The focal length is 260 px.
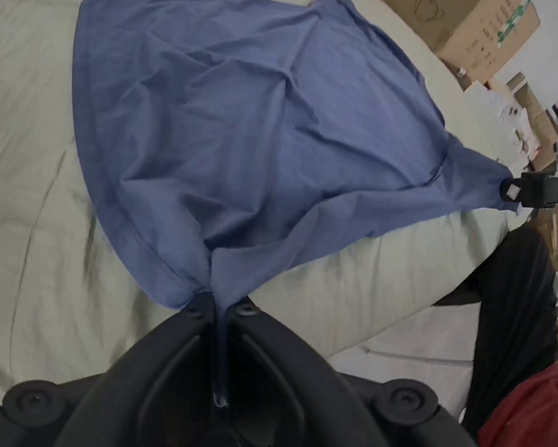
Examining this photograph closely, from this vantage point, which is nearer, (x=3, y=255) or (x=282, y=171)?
(x=3, y=255)

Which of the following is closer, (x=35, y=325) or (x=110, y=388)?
(x=110, y=388)

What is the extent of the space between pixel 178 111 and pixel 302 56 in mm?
226

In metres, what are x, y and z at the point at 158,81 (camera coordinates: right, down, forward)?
(-0.118, -0.143, 0.219)

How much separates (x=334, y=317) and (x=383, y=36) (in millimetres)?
579

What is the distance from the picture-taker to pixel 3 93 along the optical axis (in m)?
0.15

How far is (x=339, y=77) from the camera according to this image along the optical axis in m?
0.36

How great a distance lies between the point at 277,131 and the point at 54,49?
294 mm

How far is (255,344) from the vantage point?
3.14 inches

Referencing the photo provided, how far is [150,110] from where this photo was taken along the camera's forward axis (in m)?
0.20

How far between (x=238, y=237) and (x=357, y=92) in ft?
0.99

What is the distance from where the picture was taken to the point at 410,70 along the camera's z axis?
492mm

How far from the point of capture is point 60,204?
0.512 feet

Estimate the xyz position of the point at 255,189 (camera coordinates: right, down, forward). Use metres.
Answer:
(-0.020, -0.029, 0.223)

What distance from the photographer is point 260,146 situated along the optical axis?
24.0cm

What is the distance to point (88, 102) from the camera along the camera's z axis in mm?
188

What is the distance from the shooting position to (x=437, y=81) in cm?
58.0

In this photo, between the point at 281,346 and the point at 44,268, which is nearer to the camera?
the point at 281,346

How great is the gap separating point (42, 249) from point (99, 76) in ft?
0.62

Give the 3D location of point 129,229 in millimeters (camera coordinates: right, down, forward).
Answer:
(-106, 7, 167)

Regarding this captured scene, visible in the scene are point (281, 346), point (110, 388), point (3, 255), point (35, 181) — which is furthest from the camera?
point (35, 181)

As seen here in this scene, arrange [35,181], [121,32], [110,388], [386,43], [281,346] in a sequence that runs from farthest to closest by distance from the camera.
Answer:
[386,43] → [121,32] → [35,181] → [281,346] → [110,388]

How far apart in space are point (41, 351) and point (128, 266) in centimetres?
9.6
